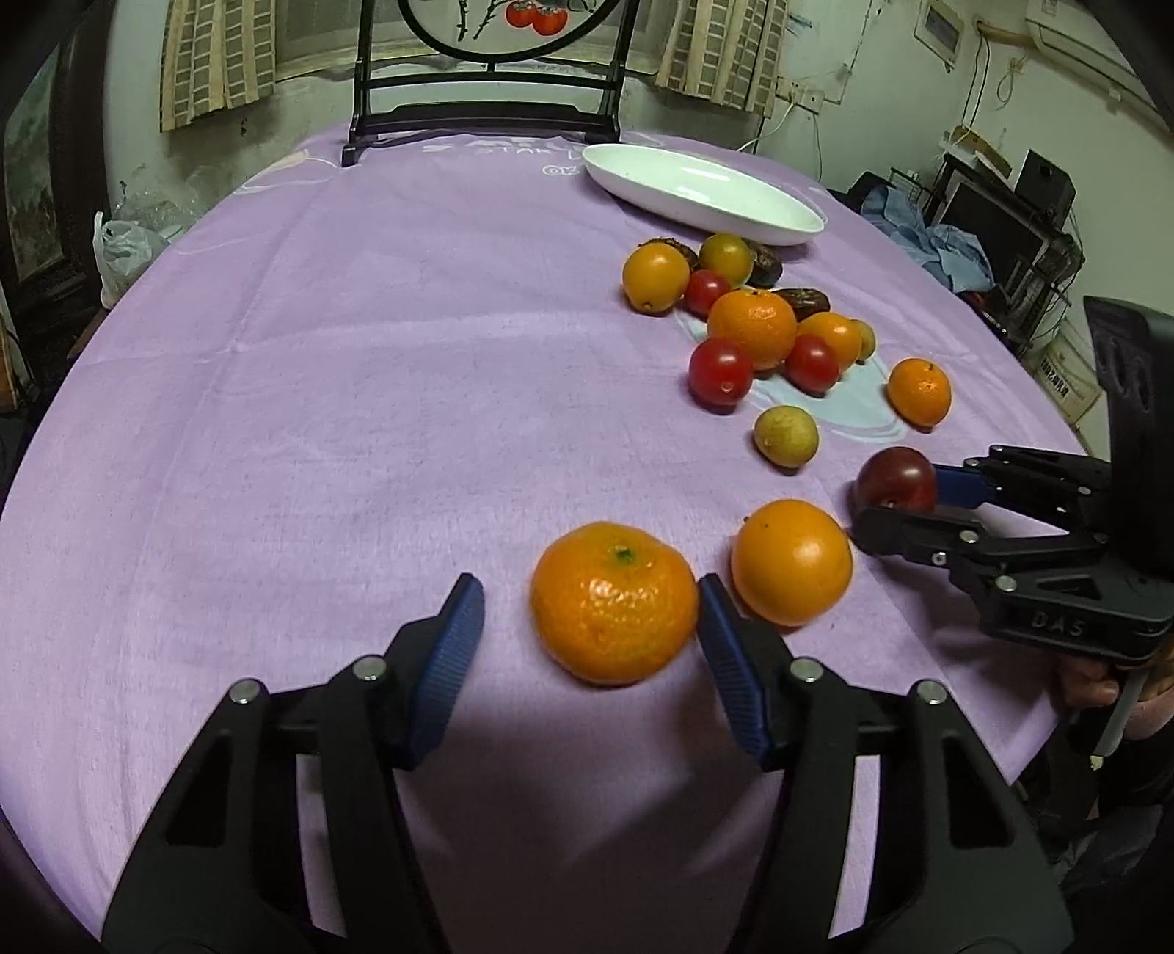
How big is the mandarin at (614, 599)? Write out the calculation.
Physical size ≈ 3.9 cm
Endpoints: (554, 660), (669, 545)
Apparent size = √((669 − 554)² + (660 − 545)²) = 163 px
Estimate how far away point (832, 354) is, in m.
0.202
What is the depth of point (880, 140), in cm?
98.3
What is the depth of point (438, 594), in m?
0.117
